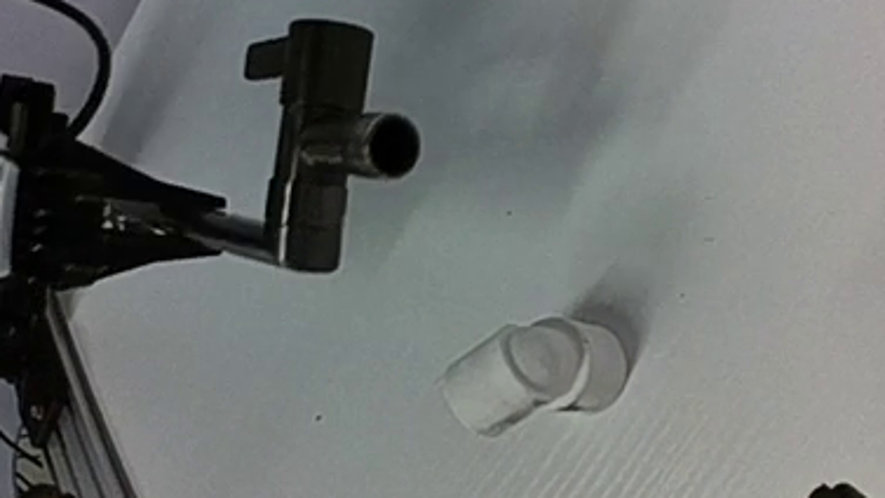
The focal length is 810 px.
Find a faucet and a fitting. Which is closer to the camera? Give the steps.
Faucet: at (320, 146), depth: about 25.6 cm
Fitting: at (534, 374), depth: about 28.1 cm
Comparison: 25.6 < 28.1
Answer: faucet
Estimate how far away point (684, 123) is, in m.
0.33
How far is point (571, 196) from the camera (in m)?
0.35
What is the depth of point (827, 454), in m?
0.25
